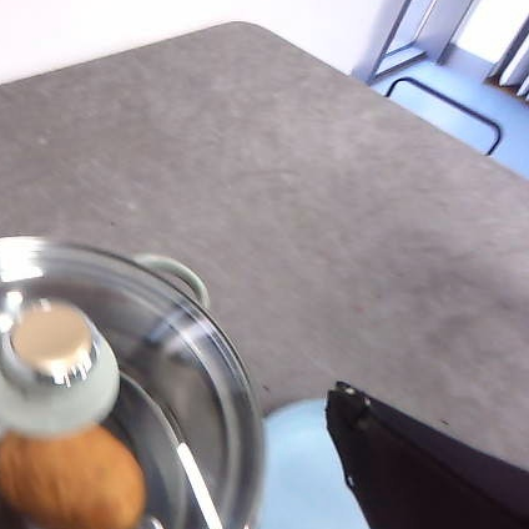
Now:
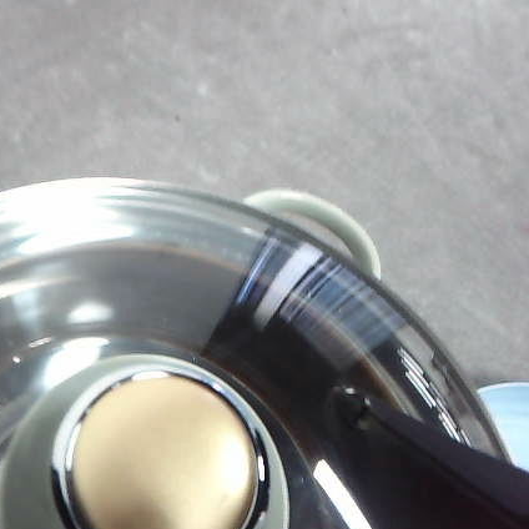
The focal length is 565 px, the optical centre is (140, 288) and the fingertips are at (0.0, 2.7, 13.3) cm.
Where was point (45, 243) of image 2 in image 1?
[7, 277]
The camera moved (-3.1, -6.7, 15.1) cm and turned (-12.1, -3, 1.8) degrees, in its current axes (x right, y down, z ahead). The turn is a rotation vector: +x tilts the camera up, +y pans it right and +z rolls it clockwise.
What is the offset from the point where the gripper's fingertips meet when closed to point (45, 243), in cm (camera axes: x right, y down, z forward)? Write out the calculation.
Same point in image 1: (7, 277)
Lens distortion: small
Without the rotation = (7, 277) rotated by (12.1, 3, -1.8) degrees = (33, 160)
Parallax in y = 160 − 243 = -83 px
Pixels from centre = 160 − 288 = -128 px
Depth = (focal length × move down − pixels from centre × move ahead) ÷ parallax = (565 × (-6.7) − (-128) × 15.1) ÷ (-83) = (-3785.5 − (-1932.8)) ÷ (-83) = -1852.7 ÷ (-83) = 22.3 cm
Right of the camera = (x − centre x) × depth ÷ focal length = (45 − 140) × 22.3 ÷ 565 = -3.7 cm
Down from the camera = (y − centre y) × depth ÷ focal length = (243 − 288) × 22.3 ÷ 565 = -1.8 cm
Offset = (right, down, depth) − fingertips = (-3.7, -1.8, 22.3) − (0.0, 2.7, 13.3) = (-3.7, -4.5, 9.0) cm
Between the fingers? no
